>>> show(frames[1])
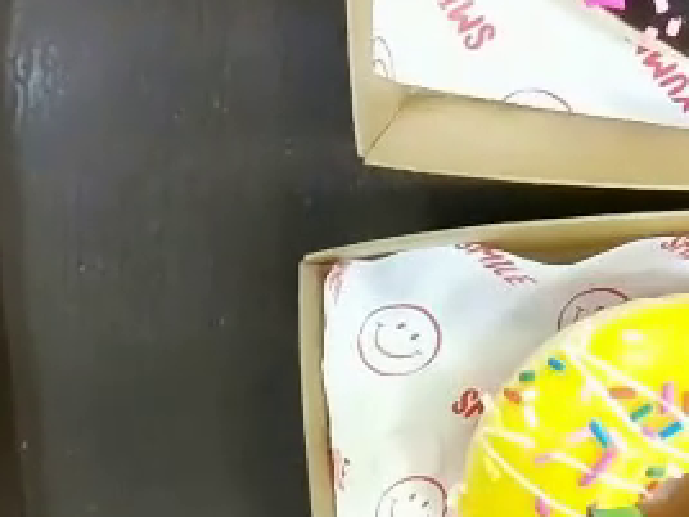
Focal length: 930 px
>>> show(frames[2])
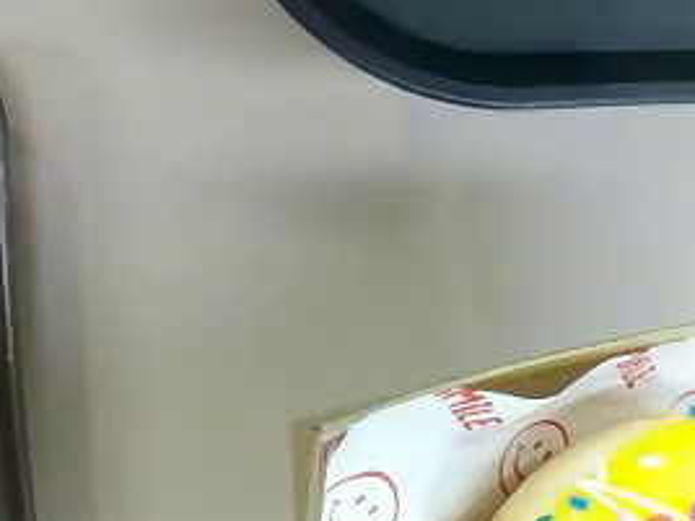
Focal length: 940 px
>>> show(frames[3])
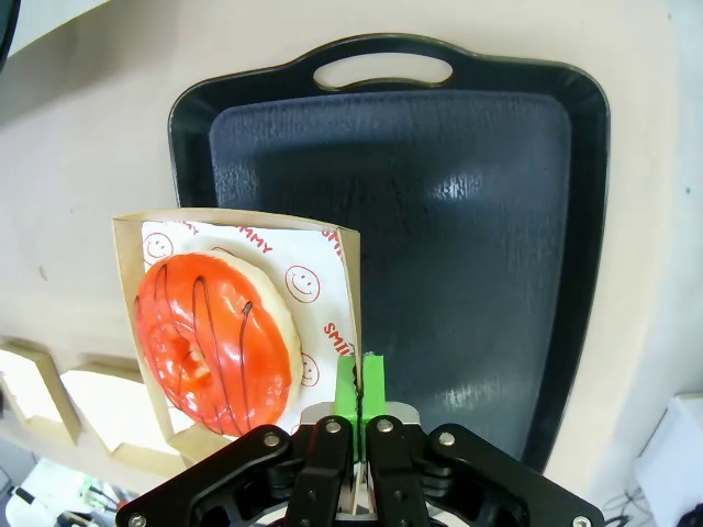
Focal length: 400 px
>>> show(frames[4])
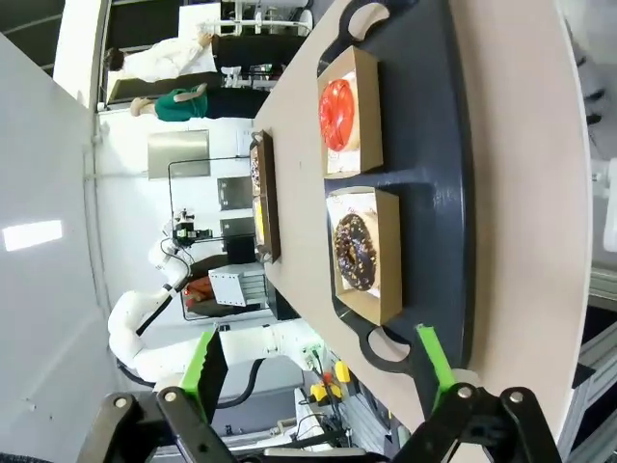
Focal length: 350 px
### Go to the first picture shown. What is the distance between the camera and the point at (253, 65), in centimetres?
20.3

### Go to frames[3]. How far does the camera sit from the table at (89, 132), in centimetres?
27.1

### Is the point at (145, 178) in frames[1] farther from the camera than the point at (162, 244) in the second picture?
no

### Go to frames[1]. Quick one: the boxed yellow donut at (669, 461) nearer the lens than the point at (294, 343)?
yes

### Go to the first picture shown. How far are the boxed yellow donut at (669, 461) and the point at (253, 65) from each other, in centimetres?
12.2

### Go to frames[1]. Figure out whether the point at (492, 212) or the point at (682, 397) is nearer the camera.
point at (682, 397)

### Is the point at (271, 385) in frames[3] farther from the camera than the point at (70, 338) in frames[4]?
no

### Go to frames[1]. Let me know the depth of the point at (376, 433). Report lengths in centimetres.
20.8

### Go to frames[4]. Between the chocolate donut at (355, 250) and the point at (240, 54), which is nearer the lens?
chocolate donut at (355, 250)

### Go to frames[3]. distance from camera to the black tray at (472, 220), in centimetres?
25.9

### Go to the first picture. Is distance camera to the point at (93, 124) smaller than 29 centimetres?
yes

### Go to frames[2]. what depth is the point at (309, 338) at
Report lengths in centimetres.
34.6

